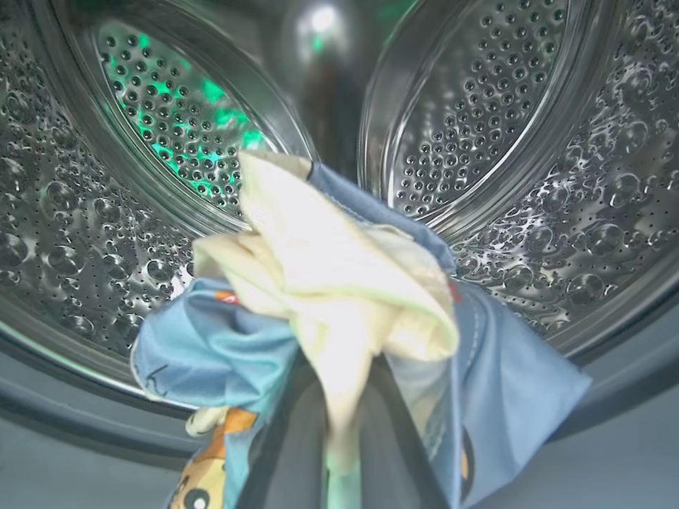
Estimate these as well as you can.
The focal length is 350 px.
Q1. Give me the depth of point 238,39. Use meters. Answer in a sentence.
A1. Along the camera's viewing axis, point 238,39 is 0.31 m out.

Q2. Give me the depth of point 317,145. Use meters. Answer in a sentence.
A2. Along the camera's viewing axis, point 317,145 is 0.35 m out.

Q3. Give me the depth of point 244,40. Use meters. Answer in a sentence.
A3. Along the camera's viewing axis, point 244,40 is 0.31 m out.

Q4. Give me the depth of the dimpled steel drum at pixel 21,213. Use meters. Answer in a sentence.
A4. Along the camera's viewing axis, the dimpled steel drum at pixel 21,213 is 0.24 m out.

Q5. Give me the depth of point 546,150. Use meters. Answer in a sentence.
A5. Along the camera's viewing axis, point 546,150 is 0.33 m out.

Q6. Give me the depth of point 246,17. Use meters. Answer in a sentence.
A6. Along the camera's viewing axis, point 246,17 is 0.30 m out.

